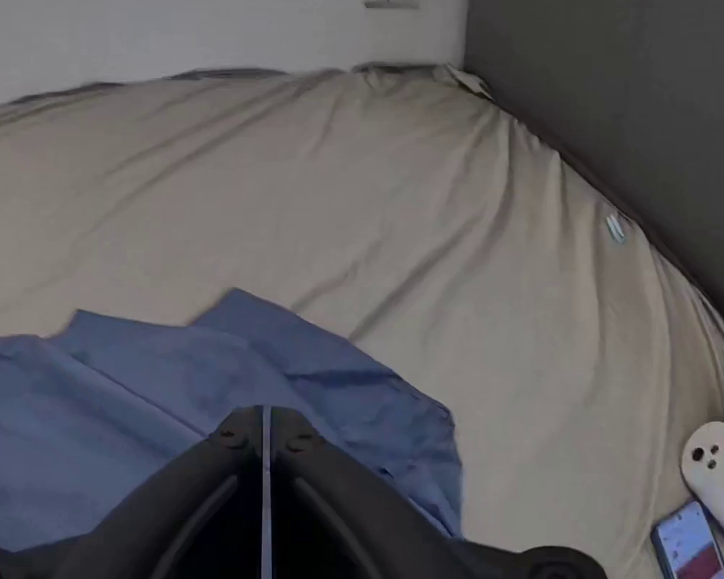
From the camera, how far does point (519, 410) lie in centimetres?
37.9

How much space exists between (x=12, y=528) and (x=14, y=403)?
132 mm

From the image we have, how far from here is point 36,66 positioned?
0.903 metres

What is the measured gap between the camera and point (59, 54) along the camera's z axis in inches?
35.67

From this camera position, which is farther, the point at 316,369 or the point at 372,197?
the point at 372,197

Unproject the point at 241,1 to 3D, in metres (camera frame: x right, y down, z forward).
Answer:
(-0.313, -0.835, 0.963)

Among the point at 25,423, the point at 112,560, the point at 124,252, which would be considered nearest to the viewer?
the point at 112,560

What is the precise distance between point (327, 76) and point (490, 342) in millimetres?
959

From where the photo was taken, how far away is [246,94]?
0.923 m

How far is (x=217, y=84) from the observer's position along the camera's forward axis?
99.6 cm

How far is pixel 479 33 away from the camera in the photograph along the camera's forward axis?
1047 mm

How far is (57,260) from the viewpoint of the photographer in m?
0.441

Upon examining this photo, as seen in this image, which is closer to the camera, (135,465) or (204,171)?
(135,465)

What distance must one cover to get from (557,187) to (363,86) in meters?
0.612

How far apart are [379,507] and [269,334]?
347 mm

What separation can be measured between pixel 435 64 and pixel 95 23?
1101 mm

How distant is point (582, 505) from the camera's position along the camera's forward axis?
0.315 metres

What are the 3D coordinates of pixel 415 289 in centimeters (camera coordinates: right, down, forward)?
(6.2, 0.0, 48.0)

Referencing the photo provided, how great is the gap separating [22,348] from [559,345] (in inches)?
23.03

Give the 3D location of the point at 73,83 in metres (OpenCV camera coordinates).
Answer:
(-0.908, -0.663, 0.985)

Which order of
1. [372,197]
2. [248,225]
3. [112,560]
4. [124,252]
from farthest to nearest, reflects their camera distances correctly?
[372,197] → [248,225] → [124,252] → [112,560]

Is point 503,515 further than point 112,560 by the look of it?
Yes

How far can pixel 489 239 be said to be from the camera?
56.3 centimetres
